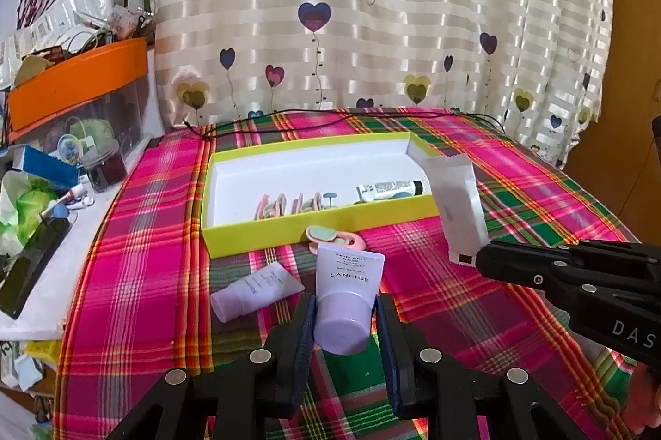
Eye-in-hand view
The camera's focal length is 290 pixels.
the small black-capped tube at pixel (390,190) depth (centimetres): 30.6
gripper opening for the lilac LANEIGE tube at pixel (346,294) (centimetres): 2.5
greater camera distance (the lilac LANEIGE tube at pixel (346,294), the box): box
